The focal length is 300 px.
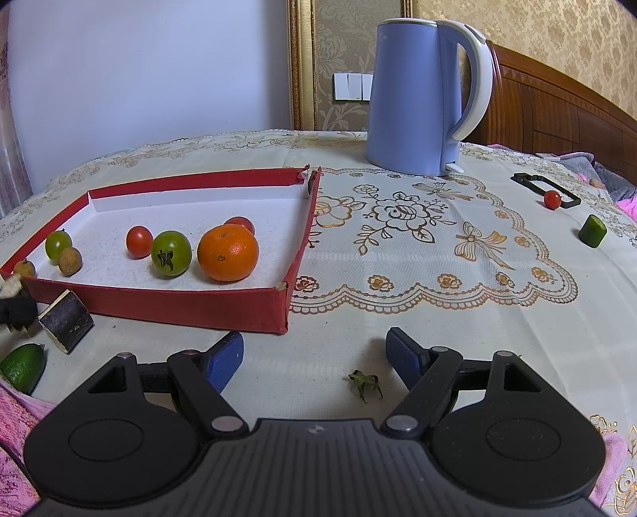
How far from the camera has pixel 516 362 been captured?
75 millimetres

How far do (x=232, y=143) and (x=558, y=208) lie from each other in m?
0.60

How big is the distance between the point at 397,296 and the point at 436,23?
1.195 ft

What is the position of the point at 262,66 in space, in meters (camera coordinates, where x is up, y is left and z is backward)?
(0.650, 0.173, -0.804)

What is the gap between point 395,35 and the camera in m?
0.30

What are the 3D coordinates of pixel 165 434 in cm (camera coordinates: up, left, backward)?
(-3.5, 3.1, -4.9)

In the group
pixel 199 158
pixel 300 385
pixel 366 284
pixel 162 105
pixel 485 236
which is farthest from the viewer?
pixel 162 105

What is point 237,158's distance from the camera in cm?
46.4

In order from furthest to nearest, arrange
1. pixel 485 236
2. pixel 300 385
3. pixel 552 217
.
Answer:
pixel 552 217, pixel 485 236, pixel 300 385

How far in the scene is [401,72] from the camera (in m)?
0.33

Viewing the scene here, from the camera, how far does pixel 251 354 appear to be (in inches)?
6.31

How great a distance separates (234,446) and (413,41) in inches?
17.09

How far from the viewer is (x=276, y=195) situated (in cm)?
31.2

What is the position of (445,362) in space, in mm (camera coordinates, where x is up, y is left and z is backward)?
(-30, -40, -82)

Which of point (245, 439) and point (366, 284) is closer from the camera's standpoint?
point (245, 439)

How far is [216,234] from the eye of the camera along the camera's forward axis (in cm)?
19.9

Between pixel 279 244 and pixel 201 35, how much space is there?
0.94m

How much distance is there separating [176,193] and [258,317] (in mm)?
232

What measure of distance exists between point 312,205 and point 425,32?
29.9 centimetres

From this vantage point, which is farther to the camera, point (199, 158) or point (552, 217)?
point (199, 158)

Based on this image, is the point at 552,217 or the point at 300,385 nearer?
the point at 300,385

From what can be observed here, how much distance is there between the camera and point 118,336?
6.55 inches

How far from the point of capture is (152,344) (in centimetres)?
16.2
